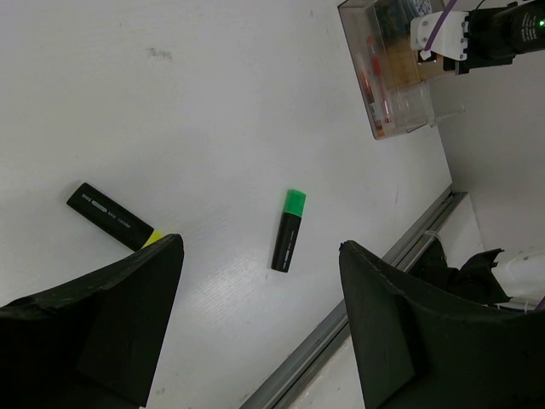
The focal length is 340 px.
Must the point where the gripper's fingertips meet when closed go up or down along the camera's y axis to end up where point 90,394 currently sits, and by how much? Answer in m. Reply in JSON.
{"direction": "down", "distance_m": 0.029}

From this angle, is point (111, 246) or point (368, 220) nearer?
point (111, 246)

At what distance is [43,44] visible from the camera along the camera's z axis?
0.28 metres

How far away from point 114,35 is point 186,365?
1.092 feet

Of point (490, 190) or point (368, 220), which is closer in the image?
point (368, 220)

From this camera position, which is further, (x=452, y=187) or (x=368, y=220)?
(x=452, y=187)

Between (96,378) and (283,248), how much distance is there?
0.34m

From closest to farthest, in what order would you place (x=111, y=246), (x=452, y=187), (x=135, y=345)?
(x=135, y=345), (x=111, y=246), (x=452, y=187)

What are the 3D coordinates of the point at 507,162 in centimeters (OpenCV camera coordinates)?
(49.8, -9.6, 70.0)

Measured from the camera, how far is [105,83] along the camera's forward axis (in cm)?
30.6

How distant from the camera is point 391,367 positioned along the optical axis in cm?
8.5

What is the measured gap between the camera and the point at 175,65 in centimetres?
35.1

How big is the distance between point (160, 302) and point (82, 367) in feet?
0.17

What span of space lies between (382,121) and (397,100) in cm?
5.0

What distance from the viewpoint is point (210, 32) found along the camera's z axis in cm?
37.9

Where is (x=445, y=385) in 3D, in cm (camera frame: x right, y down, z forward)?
(3.3, 3.4, 6.3)

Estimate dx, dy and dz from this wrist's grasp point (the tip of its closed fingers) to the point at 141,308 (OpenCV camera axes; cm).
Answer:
(-3.6, 1.6, -4.3)

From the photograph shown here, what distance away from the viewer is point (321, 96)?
1.610 ft

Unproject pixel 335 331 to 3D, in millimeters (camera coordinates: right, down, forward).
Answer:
(92, 181, 486)

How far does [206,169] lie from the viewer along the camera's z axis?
0.37 metres

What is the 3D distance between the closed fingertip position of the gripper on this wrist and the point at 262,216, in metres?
0.26

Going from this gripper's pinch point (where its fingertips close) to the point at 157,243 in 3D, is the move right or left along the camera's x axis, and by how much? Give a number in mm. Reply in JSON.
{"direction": "left", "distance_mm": 39}

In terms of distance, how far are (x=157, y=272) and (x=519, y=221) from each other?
0.85m

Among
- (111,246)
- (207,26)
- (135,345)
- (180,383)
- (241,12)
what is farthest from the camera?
(241,12)

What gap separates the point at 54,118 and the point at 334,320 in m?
0.42

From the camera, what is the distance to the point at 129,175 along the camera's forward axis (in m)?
0.32

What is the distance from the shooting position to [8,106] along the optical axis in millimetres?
261
